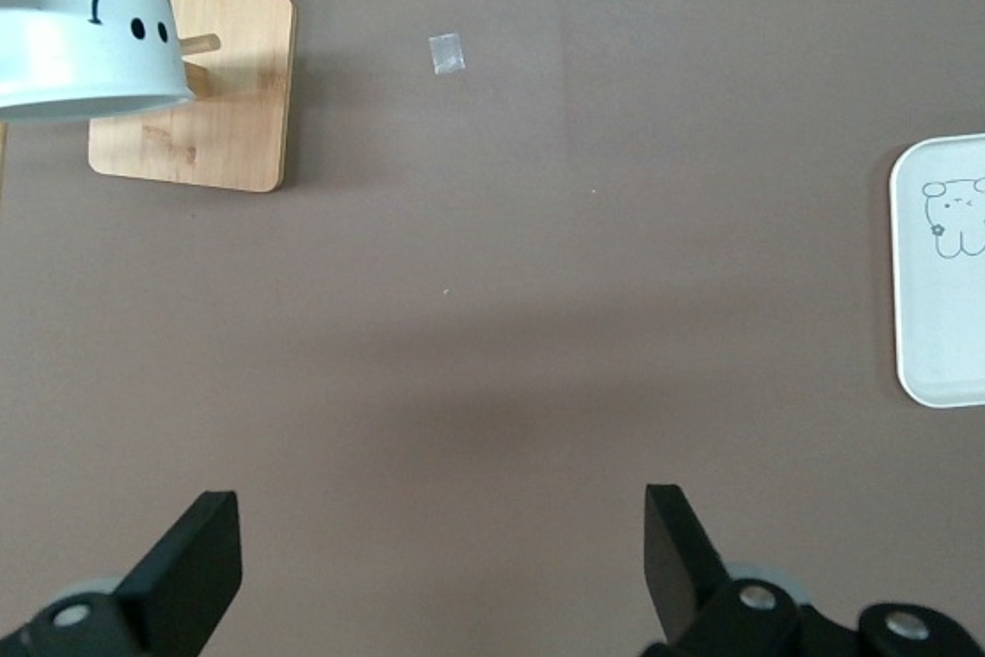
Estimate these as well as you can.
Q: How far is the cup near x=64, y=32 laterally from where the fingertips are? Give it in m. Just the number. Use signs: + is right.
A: -0.164
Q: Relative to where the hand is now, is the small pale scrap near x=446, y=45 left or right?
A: left
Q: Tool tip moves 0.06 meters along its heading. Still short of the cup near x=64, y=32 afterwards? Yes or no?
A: Yes
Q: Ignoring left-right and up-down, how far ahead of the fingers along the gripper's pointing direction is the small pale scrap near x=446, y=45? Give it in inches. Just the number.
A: 16.0
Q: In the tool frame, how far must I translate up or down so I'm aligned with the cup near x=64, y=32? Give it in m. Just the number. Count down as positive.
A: -0.138
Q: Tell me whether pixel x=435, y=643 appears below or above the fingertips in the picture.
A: Below
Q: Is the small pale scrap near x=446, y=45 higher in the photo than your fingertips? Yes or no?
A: Yes
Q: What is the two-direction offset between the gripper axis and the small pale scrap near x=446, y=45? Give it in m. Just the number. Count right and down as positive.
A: (-0.025, -0.187)
